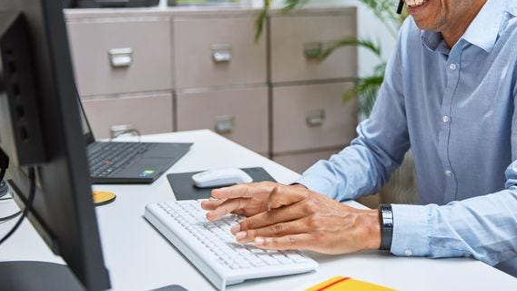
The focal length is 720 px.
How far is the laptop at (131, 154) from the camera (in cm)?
164.6
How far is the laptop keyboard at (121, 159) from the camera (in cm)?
168.5
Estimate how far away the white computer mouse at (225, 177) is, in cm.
142.8
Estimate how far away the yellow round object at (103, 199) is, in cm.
136.7
